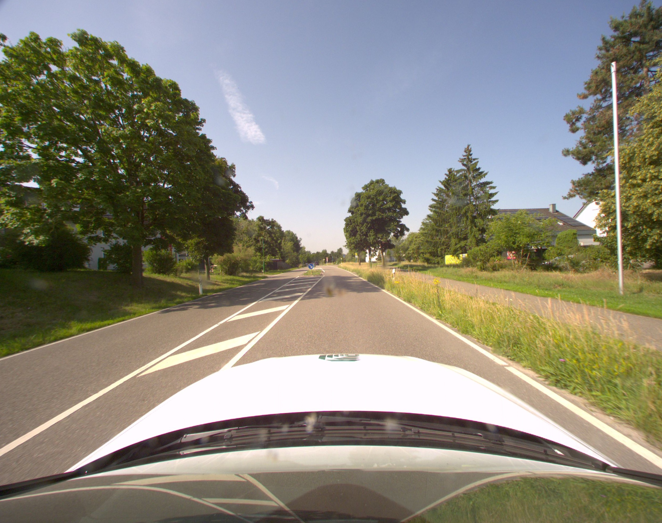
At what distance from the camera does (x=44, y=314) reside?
7.52 meters

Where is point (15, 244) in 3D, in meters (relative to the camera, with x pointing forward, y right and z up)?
(10.66, -13.79, 0.65)

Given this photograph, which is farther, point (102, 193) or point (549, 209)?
point (549, 209)

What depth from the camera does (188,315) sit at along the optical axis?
26.5ft

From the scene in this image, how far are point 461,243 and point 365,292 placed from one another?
92.8ft

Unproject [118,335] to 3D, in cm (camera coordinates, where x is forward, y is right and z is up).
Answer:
(588, -516, -178)

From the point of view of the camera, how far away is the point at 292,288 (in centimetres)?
1495

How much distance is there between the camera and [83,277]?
34.9ft

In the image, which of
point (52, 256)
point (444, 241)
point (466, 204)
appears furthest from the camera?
point (444, 241)

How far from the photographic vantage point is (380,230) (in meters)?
26.1

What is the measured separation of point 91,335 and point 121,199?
665cm

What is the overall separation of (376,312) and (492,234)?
660 inches

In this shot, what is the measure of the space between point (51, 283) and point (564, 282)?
20783mm

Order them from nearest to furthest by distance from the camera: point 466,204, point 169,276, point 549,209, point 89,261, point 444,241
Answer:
1. point 89,261
2. point 169,276
3. point 466,204
4. point 444,241
5. point 549,209

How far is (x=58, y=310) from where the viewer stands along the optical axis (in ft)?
26.0

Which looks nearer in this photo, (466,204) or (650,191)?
(650,191)

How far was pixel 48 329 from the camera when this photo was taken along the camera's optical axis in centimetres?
648

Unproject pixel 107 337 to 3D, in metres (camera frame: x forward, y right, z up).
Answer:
(5.70, -5.24, -1.76)

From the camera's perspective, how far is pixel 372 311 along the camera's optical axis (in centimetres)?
754

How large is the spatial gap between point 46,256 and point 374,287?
51.0 ft

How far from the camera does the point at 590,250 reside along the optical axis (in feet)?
55.3

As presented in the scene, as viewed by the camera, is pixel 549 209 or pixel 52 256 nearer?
pixel 52 256

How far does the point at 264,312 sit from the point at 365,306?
129 inches
